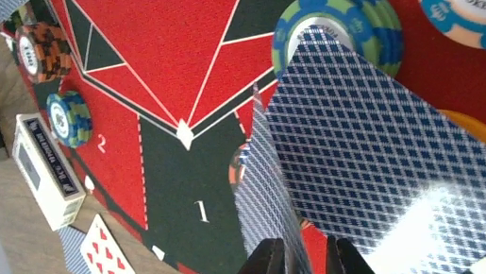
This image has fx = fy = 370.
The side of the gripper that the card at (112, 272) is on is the left.
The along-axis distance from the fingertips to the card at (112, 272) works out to 6.5 inches.
